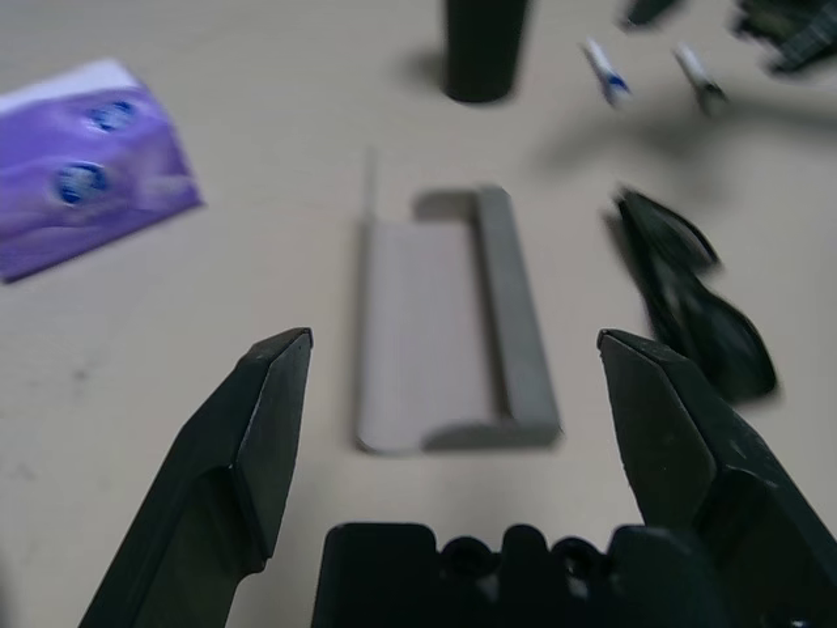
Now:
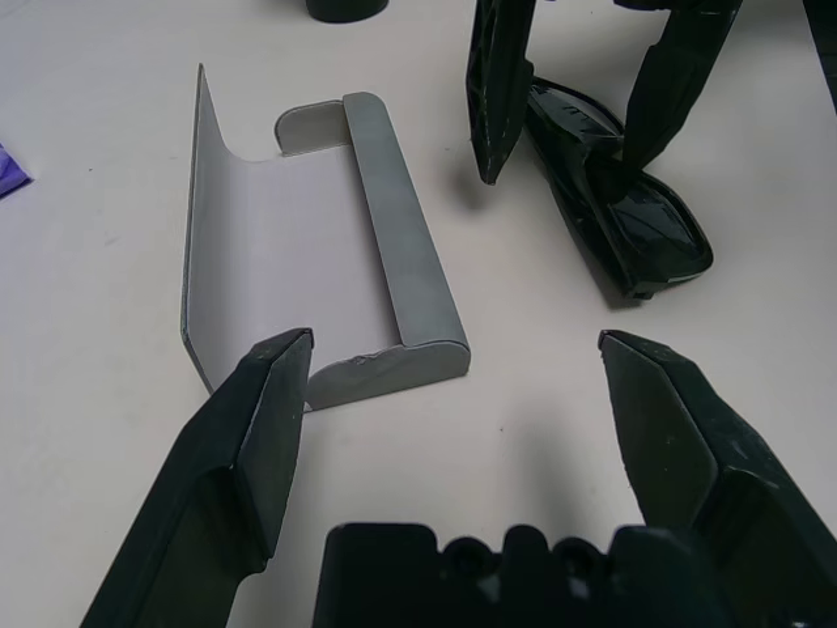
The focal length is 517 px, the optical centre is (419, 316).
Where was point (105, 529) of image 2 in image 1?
hidden
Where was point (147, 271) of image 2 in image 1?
[294, 305]
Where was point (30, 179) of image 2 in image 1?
[201, 203]
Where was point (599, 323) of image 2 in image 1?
hidden
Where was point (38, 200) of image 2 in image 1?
[209, 224]
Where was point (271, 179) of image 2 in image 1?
[403, 243]
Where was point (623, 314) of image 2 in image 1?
hidden
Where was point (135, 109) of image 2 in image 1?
[292, 155]
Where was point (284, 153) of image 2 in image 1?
[414, 220]
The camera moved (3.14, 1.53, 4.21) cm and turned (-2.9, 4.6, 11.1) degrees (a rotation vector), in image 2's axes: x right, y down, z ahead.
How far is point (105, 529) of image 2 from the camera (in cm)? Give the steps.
Match in image 1: hidden, so can't triangulate
Depth by eye ≈ 16.0 cm
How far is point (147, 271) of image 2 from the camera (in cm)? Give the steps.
Match in image 1: (294, 305)
Lens distortion: small
Corrected for the turn = (294, 305) rotated by (2.9, -4.6, -11.1) degrees = (247, 307)
Parallax in x = 247 - 147 = 100 px
Pixels from centre = 247 - 419 = -172 px
Depth = (focal length * move right - pixels from centre * move ahead) / parallax = (517 * 3.14 - (-172) * 4.21) / 100 = (1623.38 - (-724.12)) / 100 = 2347.5 / 100 = 23.5 cm
